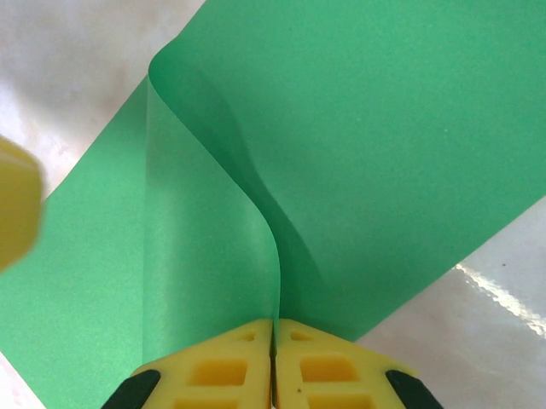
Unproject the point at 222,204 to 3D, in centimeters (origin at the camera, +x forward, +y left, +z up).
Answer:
(9.2, 1.4, 0.1)

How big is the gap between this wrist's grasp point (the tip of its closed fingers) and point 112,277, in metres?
0.054

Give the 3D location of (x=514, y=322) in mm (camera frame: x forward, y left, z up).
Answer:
(79, -58, -27)

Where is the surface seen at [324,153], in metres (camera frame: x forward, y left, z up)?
(0.086, -0.013, 0.014)

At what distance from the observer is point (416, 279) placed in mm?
83

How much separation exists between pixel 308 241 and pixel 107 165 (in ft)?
0.213

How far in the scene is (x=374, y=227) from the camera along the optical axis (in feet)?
0.276

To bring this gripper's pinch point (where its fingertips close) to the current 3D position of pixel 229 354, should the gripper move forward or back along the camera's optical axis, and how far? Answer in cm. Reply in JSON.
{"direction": "back", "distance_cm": 2.3}

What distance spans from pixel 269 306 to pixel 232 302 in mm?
10

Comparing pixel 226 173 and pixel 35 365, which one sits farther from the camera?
pixel 35 365

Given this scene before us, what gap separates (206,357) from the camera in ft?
0.228

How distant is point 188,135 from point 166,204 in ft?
0.068

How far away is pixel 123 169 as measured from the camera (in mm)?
100

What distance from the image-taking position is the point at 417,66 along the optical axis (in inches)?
3.10

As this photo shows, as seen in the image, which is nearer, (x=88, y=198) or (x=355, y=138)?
(x=355, y=138)

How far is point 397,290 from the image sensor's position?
0.084 meters

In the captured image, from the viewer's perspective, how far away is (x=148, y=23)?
96 millimetres

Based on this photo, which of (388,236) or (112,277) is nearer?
(388,236)

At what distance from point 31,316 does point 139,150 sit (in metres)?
0.071

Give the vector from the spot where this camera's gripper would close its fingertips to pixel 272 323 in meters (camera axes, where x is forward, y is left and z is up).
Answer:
(-0.008, 0.001, 0.006)

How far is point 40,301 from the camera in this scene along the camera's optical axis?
0.369ft

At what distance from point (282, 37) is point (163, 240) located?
0.212 ft

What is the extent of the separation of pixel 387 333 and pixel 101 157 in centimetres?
9.7

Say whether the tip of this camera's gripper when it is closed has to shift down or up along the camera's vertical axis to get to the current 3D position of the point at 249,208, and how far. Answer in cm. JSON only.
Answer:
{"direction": "up", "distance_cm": 3.5}

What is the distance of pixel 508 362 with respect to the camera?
8.0cm
